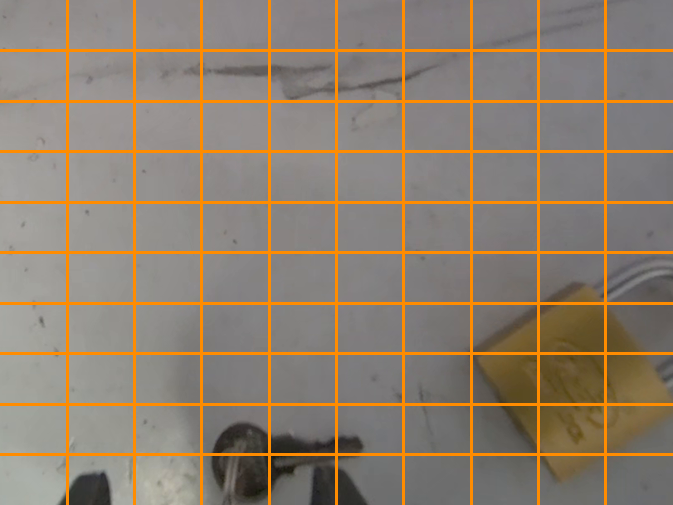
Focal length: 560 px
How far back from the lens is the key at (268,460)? 13 cm.
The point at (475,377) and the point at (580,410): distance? 2 cm.
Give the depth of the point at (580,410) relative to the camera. 12 cm.
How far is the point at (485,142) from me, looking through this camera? 13 cm.
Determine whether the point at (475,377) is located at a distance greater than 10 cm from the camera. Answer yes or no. Yes.
